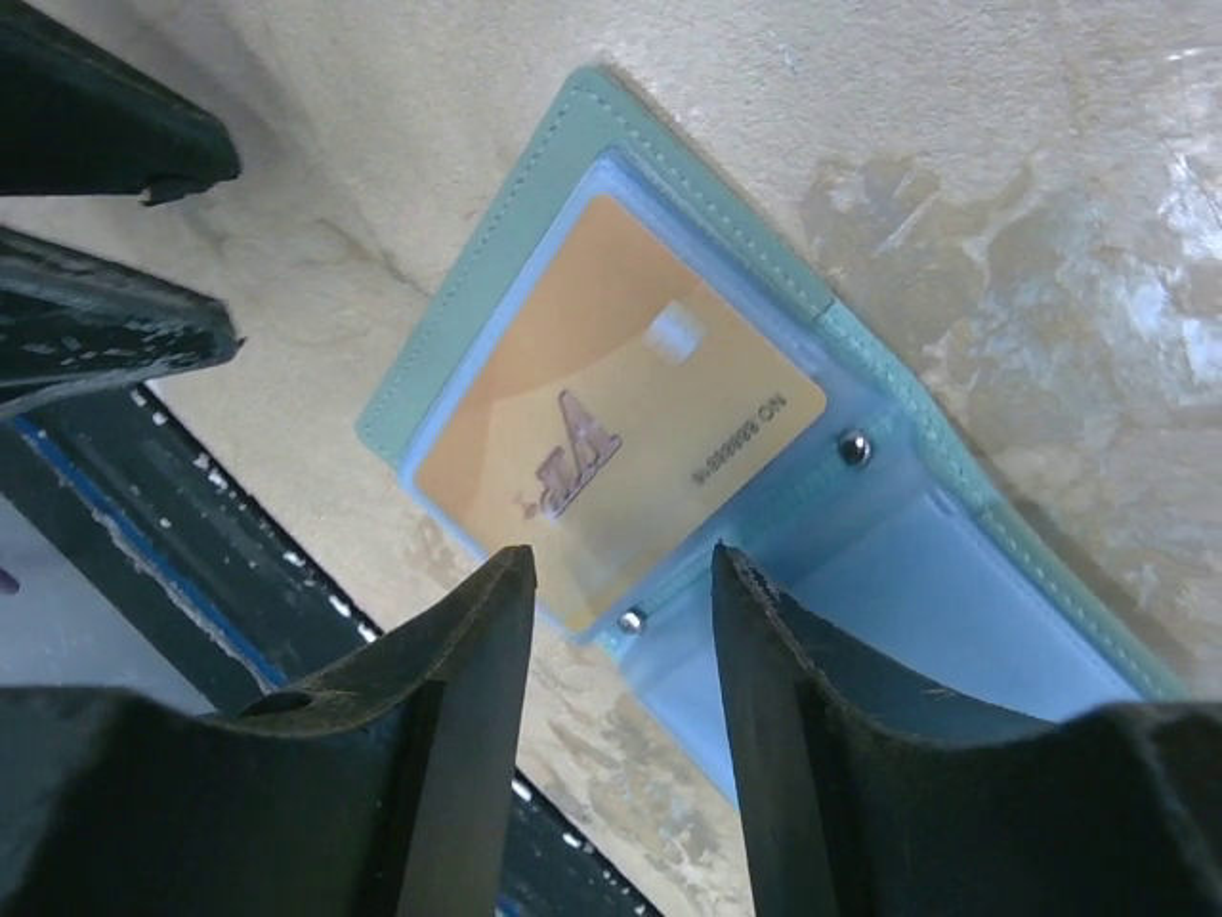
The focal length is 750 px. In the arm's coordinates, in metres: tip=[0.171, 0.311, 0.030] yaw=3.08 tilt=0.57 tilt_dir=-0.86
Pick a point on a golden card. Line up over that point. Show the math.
Golden card: pixel (631, 400)
Going straight down, the gripper lands at: (636, 539)
Offset right in the picture ≈ -0.001 m
Offset up in the picture ≈ 0.031 m
Picture right, in the arm's axes = (cos(yaw), sin(yaw)) = (cos(3.08), sin(3.08)) = (-0.998, 0.062)
Picture up, in the arm's axes = (-sin(yaw), cos(yaw)) = (-0.062, -0.998)
Move = offset right * picture right + offset up * picture up = -0.001 * (-0.998, 0.062) + 0.031 * (-0.062, -0.998) = (-0.001, -0.031) m
New position = tip + move = (0.171, 0.311) + (-0.001, -0.031) = (0.170, 0.280) m
Distance to move = sqrt((-0.001)^2 + (-0.031)^2) = 0.031 m
Lined up to begin with (within 0.02 m)? 0.031 >= 0.02, so no
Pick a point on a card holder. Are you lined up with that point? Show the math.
Card holder: pixel (898, 539)
Going straight down, the gripper lands at: (636, 539)
Offset right in the picture ≈ 0.050 m
Offset up in the picture ≈ 0.015 m
Picture right, in the arm's axes = (cos(yaw), sin(yaw)) = (cos(3.08), sin(3.08)) = (-0.998, 0.062)
Picture up, in the arm's axes = (-sin(yaw), cos(yaw)) = (-0.062, -0.998)
Move = offset right * picture right + offset up * picture up = 0.050 * (-0.998, 0.062) + 0.015 * (-0.062, -0.998) = (-0.051, -0.012) m
New position = tip + move = (0.171, 0.311) + (-0.051, -0.012) = (0.120, 0.299) m
Distance to move = sqrt((-0.051)^2 + (-0.012)^2) = 0.052 m
Lined up (within 0.02 m)? 0.052 >= 0.02, so no
